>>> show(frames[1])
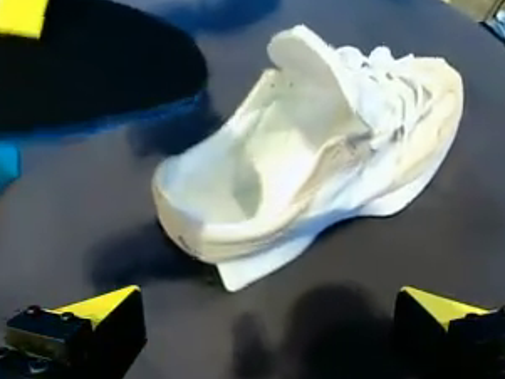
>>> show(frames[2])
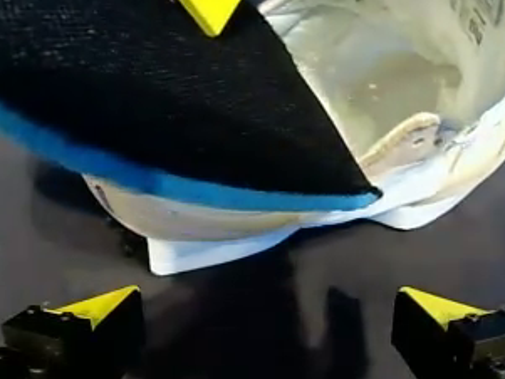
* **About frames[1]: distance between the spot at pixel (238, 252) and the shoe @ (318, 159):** 8.5 centimeters.
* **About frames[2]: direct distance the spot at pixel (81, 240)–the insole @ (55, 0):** 18.3 centimeters.
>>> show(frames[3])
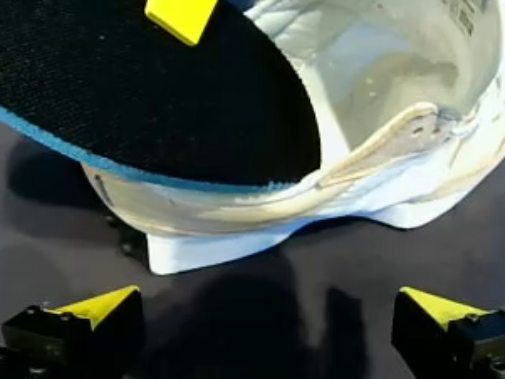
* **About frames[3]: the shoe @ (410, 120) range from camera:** 10.8 centimeters.
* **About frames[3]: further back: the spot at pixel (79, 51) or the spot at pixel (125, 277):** The spot at pixel (125, 277).
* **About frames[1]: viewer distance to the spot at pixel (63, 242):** 35.7 centimeters.
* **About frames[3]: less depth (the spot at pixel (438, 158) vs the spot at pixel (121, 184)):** The spot at pixel (121, 184).
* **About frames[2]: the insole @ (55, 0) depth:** 4.2 centimeters.
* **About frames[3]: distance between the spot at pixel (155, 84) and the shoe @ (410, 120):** 8.1 centimeters.
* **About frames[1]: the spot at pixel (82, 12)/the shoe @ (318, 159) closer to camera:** The spot at pixel (82, 12).
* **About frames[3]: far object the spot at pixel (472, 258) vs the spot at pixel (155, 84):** The spot at pixel (472, 258).
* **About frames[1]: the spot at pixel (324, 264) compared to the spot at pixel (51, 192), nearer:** The spot at pixel (324, 264).
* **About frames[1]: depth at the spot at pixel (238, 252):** 24.1 centimeters.
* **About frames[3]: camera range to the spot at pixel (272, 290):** 19.4 centimeters.
